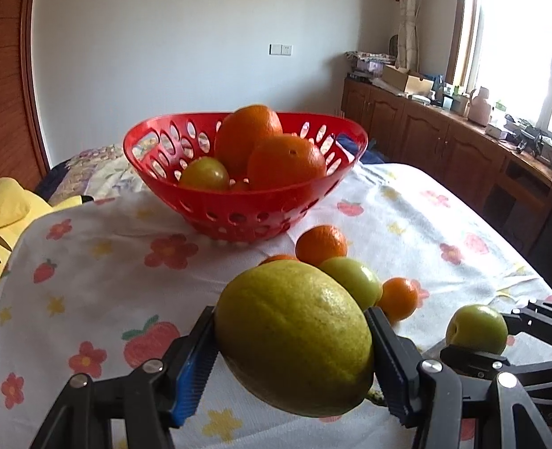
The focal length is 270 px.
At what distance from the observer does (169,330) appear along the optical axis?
7.29 inches

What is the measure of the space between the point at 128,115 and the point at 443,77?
2268 millimetres

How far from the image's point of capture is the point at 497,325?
138mm

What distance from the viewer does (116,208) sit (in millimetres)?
311

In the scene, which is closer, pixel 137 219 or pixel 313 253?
pixel 313 253

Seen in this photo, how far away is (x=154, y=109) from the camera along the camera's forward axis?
175.3cm

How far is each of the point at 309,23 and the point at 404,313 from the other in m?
2.178

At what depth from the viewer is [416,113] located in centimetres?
139.5

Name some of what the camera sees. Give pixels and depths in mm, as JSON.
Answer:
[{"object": "red basket", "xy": [248, 208], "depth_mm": 198}, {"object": "yellow-green pear", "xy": [295, 337], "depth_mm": 77}]

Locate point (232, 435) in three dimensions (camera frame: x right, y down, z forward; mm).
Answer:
(-29, 125, 126)

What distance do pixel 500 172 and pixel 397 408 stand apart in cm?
136.0

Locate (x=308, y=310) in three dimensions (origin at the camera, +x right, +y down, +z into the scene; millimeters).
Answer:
(10, 26, 81)

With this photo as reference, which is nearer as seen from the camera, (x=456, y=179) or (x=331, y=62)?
(x=456, y=179)

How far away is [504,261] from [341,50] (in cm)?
216.9

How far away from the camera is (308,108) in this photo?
2.113 metres

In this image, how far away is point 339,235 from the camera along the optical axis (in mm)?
226

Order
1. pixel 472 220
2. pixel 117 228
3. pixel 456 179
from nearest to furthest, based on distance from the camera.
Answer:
pixel 117 228, pixel 472 220, pixel 456 179

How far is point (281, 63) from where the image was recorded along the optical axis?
1.826 metres
